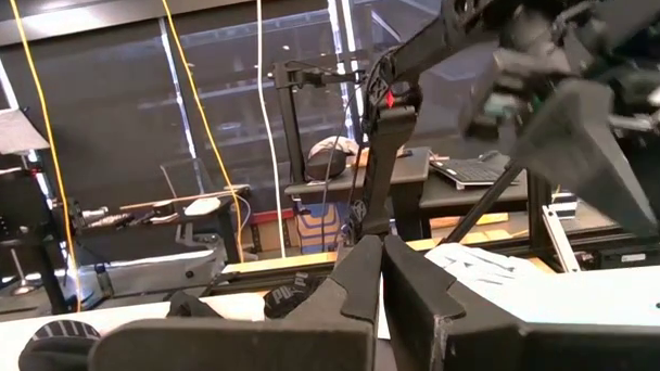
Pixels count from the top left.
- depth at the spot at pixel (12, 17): 2.99 m.
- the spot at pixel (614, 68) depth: 0.21 m.
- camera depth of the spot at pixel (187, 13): 3.00 m.
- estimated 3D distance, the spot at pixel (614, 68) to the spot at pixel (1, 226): 2.70 m.
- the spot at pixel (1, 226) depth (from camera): 1.99 m.
